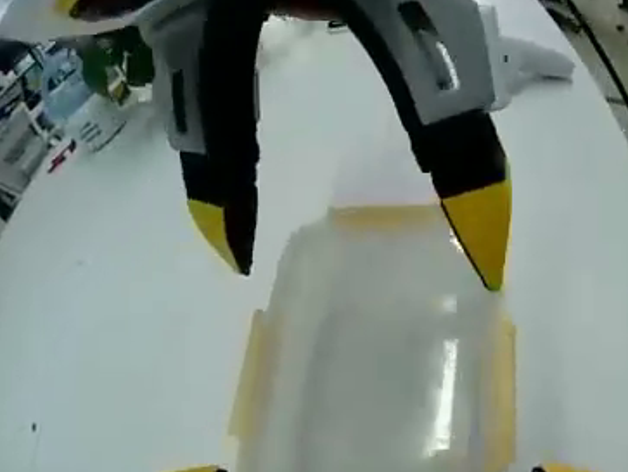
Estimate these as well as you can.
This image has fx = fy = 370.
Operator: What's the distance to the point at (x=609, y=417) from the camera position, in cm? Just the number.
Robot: 13.7
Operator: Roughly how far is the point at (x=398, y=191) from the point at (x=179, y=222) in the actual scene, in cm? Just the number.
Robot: 22.2
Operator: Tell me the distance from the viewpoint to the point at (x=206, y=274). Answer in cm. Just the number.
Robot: 30.6
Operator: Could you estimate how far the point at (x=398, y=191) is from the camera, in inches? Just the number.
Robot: 11.4
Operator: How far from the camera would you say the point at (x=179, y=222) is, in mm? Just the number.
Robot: 366
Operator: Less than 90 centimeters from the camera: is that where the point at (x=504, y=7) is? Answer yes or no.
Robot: Yes
